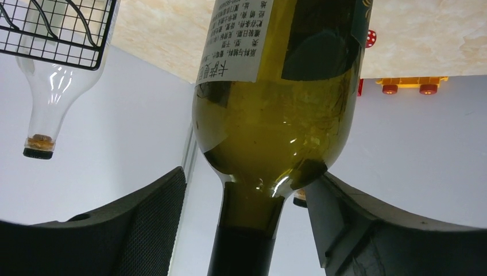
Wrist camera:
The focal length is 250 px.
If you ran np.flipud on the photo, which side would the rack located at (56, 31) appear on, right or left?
left
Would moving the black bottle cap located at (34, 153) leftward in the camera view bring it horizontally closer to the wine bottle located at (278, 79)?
no
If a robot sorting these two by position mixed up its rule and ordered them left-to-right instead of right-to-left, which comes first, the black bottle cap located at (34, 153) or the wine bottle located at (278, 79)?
the black bottle cap
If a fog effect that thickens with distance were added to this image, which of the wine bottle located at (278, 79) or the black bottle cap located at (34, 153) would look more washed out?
the black bottle cap
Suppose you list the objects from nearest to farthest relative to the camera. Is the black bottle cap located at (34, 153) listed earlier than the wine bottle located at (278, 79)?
no
